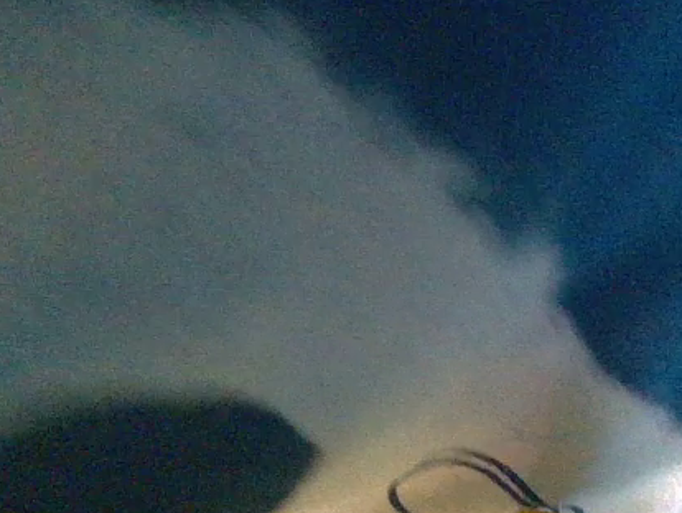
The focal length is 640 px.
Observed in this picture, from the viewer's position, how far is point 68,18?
0.169 ft

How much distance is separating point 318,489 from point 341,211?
3.8 cm

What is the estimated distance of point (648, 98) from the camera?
6.9 centimetres

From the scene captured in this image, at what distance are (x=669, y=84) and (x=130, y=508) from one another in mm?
78

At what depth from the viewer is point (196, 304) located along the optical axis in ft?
0.218

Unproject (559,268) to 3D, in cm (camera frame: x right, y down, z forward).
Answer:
(2.7, 0.1, 7.6)

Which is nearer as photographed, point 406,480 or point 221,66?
point 221,66

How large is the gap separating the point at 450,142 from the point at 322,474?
4.5 cm

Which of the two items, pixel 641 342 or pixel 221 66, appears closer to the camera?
pixel 221 66

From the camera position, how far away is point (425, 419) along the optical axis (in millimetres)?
82

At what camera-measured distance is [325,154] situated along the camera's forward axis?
0.207 ft

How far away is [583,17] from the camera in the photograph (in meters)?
0.063

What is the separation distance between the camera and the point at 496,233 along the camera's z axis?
0.235ft

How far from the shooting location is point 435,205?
6.8 centimetres

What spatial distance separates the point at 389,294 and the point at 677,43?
4.1 cm

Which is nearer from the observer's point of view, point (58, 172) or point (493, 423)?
point (58, 172)

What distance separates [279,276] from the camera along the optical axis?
0.221ft

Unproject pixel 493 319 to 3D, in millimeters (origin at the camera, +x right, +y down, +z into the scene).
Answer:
(19, 8, 77)

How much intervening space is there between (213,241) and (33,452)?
0.030 meters

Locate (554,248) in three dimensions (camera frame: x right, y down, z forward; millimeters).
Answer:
(25, -1, 75)

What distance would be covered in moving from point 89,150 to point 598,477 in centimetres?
8.7
